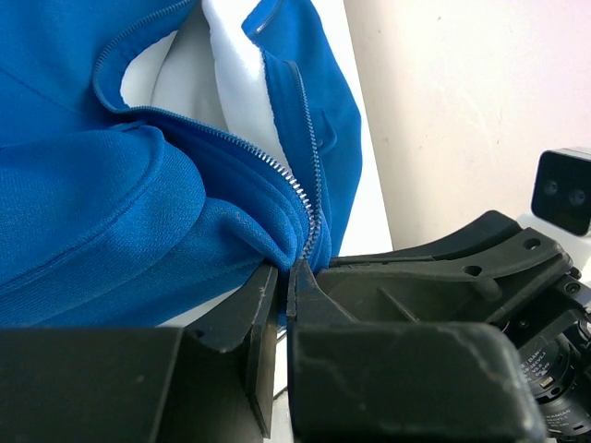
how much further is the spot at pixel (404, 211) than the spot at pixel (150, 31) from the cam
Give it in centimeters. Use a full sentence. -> Subtracting the depth of the spot at pixel (150, 31) from that of the spot at pixel (404, 211) gives 44.8cm.
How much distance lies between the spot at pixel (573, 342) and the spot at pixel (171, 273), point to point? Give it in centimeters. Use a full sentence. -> Measured point to point, the spot at pixel (573, 342) and the spot at pixel (171, 273) are 21.9cm apart.
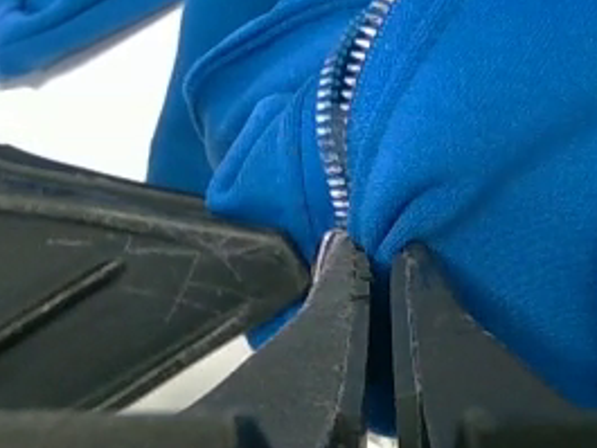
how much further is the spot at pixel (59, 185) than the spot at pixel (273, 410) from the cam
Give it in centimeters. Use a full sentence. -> Subtracting the depth of the spot at pixel (273, 410) from that of the spot at pixel (59, 185) gives 9.2cm.
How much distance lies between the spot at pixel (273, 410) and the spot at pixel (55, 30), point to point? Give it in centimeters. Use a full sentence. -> Measured point to point, the spot at pixel (273, 410) and the spot at pixel (55, 30) are 40.9cm apart.
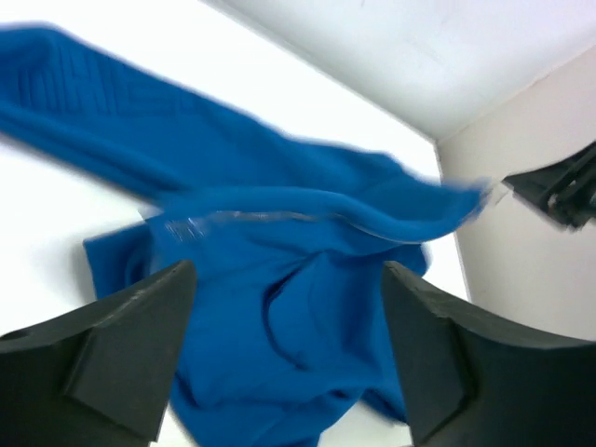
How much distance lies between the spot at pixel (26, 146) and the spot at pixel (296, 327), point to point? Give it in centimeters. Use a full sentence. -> Measured point to point, the spot at pixel (26, 146) and the spot at pixel (296, 327) are 35.3cm apart.
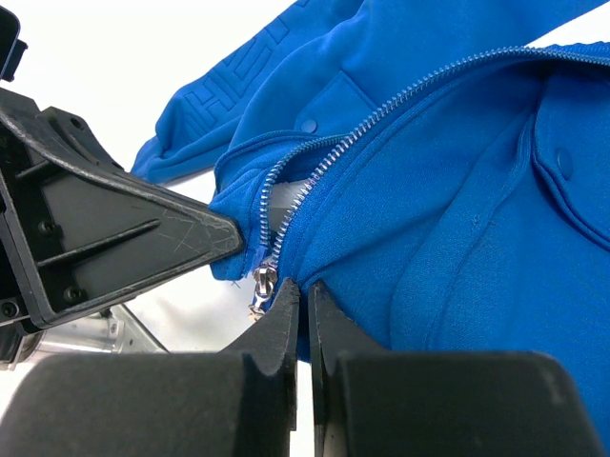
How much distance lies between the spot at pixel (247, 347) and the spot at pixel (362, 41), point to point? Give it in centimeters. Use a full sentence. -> Measured point to point, the spot at pixel (247, 347) and the spot at pixel (362, 41) are 29.6cm apart.
